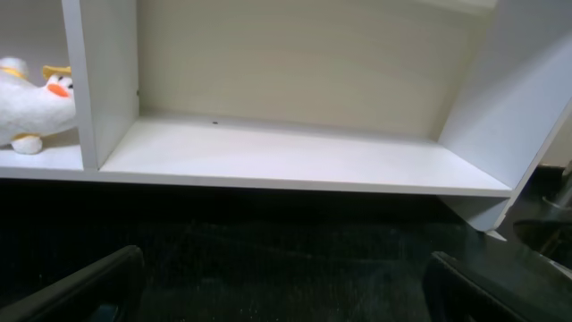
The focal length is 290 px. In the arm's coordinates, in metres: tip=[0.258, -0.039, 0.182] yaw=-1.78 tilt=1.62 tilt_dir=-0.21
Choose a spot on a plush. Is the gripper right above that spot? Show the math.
Plush: at (37, 107)
Spot straight below the gripper: below the picture
Error right in the picture: about -0.246 m
Error up in the picture: about 0.204 m
Picture right, in the arm's axes = (cos(yaw), sin(yaw)) = (cos(-1.78), sin(-1.78)) = (-0.208, -0.978)
Picture up, in the arm's axes = (-sin(yaw), cos(yaw)) = (0.978, -0.208)
Move = error right * picture right + error up * picture up = -0.246 * (-0.208, -0.978) + 0.204 * (0.978, -0.208) = (0.251, 0.198) m
Target = tip + move = (0.258, -0.039) + (0.251, 0.198) = (0.509, 0.159) m
Length of the move = sqrt(0.251^2 + 0.198^2) = 0.320 m
Lined up (within 0.02 m)? 0.320 >= 0.02, so no
